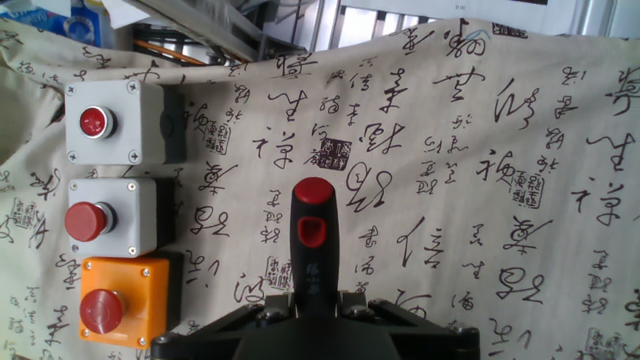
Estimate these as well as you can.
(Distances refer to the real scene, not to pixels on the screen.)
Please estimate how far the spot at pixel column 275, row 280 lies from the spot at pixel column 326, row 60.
22 cm.
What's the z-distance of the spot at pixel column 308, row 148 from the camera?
45 cm.
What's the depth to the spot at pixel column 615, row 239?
40 cm.
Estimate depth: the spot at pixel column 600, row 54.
40 cm.
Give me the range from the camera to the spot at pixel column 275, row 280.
46 cm.
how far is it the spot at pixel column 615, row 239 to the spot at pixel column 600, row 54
16 cm.
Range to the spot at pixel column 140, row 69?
44 cm.
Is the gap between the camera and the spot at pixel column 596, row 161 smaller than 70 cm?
Yes.
